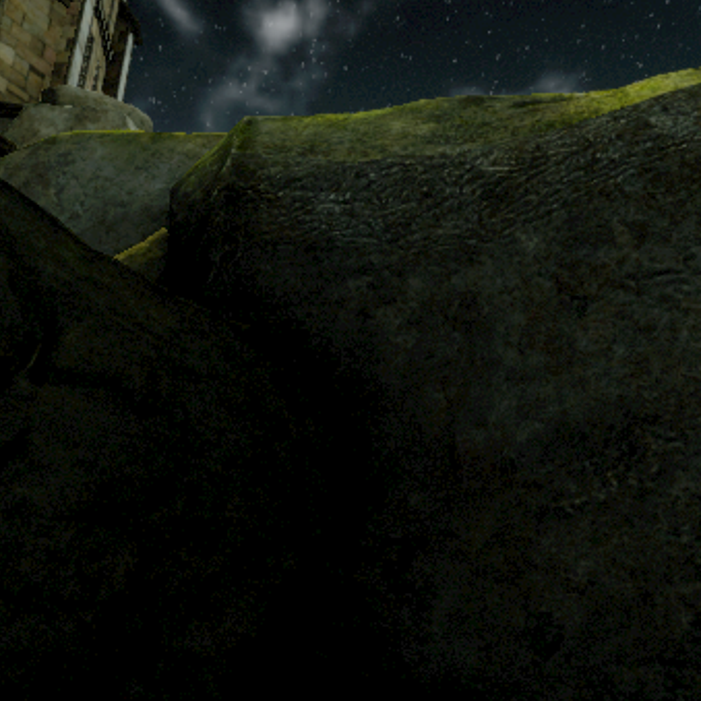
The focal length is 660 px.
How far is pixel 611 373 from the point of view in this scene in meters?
3.33

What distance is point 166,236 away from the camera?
4807 mm

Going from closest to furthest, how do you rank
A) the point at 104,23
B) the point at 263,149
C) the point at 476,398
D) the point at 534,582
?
the point at 534,582 → the point at 476,398 → the point at 263,149 → the point at 104,23

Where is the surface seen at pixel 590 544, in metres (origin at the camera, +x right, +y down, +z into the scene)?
(1.11, 0.92, 3.08)

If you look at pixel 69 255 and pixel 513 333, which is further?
pixel 513 333

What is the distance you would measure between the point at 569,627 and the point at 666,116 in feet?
8.71

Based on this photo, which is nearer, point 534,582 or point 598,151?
point 534,582

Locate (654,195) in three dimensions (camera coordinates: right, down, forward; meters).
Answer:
(1.53, -0.76, 3.57)

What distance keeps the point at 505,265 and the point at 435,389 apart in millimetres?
752

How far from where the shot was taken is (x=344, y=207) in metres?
3.80

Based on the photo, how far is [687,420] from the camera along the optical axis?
316 centimetres

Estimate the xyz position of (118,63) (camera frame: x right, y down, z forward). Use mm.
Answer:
(-7722, -9375, 22561)

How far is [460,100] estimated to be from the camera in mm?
4325

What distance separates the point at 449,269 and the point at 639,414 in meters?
1.20

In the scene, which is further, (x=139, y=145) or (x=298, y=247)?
(x=139, y=145)

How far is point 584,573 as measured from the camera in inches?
119

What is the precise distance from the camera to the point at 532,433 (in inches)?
132

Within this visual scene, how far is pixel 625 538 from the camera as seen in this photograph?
9.98 ft

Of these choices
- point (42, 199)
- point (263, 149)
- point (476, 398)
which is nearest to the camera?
point (476, 398)

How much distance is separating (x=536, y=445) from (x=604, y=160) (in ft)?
5.12

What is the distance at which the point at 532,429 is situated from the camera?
3.35 m

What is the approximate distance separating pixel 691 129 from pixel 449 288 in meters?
1.45

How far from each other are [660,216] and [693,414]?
1030 mm
